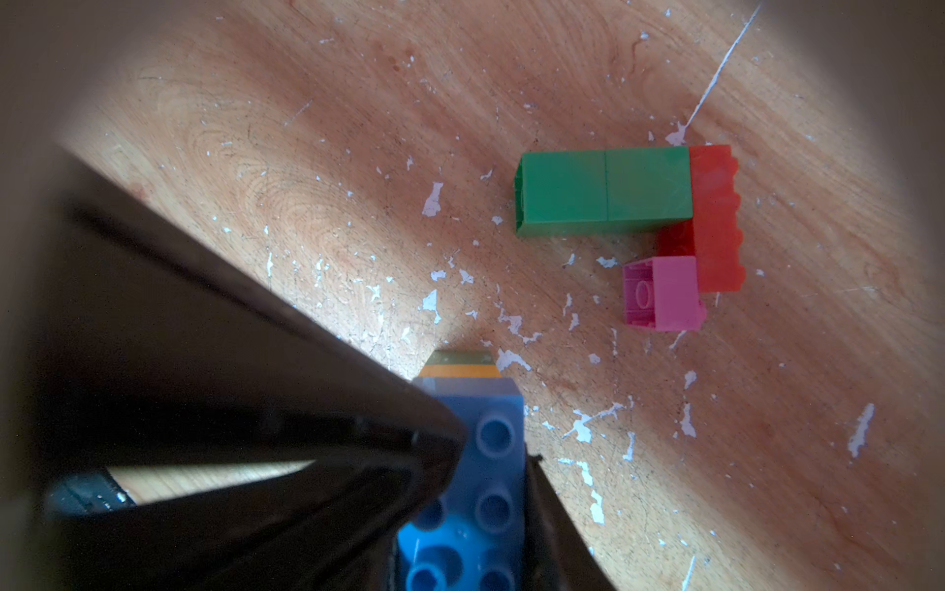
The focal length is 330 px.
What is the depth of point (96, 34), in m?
0.195
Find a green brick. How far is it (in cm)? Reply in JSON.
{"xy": [647, 173], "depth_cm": 15.2}
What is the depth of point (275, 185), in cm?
18.7
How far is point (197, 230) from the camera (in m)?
0.187
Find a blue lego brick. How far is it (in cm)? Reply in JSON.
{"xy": [460, 542], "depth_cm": 7.8}
